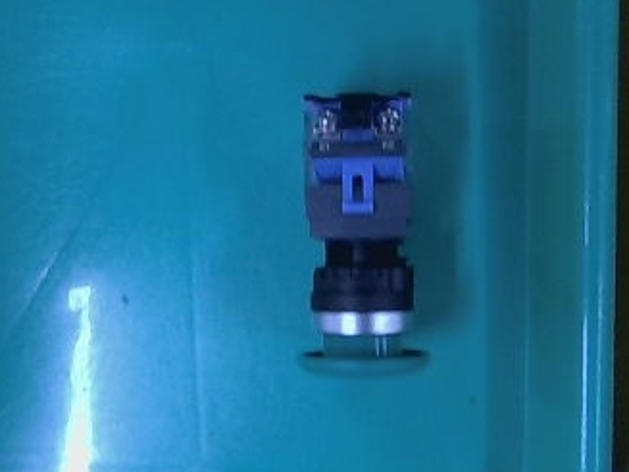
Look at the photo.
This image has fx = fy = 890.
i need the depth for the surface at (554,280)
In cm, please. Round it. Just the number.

26

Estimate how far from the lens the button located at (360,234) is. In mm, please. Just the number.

237

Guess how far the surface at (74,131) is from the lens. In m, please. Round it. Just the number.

0.28

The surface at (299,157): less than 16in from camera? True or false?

true

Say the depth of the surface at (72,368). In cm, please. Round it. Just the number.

29

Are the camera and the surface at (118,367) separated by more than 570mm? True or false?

false

